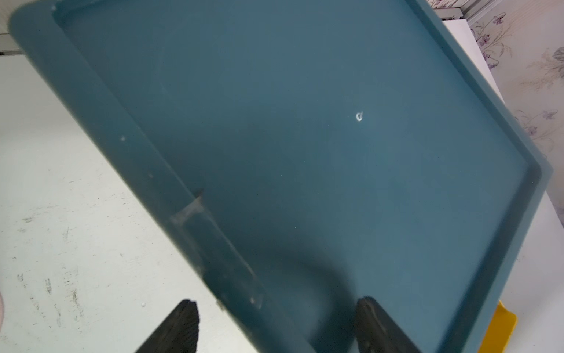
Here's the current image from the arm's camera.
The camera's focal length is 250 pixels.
Need depth of the cabinet seen at <292, 105> from the camera.
(A) 7.8 inches (B) 13.4 inches (C) 4.5 inches (D) 23.0 inches
Answer: (C)
Tell which is farther away: the surface at <103, 121> or the surface at <487, 49>.
(A) the surface at <103, 121> (B) the surface at <487, 49>
Answer: (B)
What's the distance from my viewpoint to the surface at <77, 61>?
(A) 3.3 inches (B) 2.1 inches
Answer: (A)
How far is it from the surface at <480, 140> over to the cabinet seen at <292, 105>?
(A) 7.3 inches (B) 4.9 inches
Answer: (B)
I'd like the distance from the camera to the surface at <231, 167>.
(A) 3.9 inches (B) 7.9 inches
Answer: (A)
What's the camera depth reading for the surface at <190, 309>?
(A) 8.8 inches (B) 5.6 inches (C) 3.5 inches
Answer: (C)
How much is the distance from the surface at <487, 49> to the surface at <231, 167>?
(A) 73.6 inches (B) 31.4 inches (C) 48.1 inches (D) 112.7 inches
Answer: (B)
